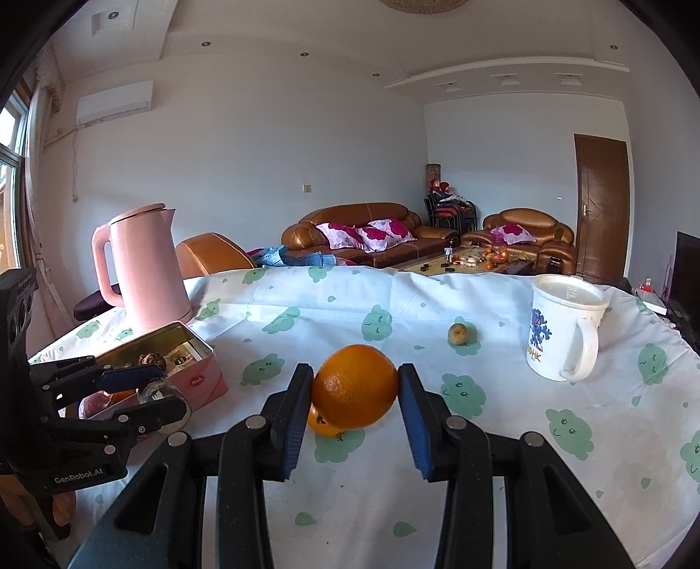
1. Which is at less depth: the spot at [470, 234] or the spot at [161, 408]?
spot at [161, 408]
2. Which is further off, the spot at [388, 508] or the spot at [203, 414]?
spot at [203, 414]
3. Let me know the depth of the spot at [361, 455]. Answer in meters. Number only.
0.182
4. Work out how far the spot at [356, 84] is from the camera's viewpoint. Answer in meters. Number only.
2.871
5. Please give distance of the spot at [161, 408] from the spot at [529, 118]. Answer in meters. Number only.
4.673
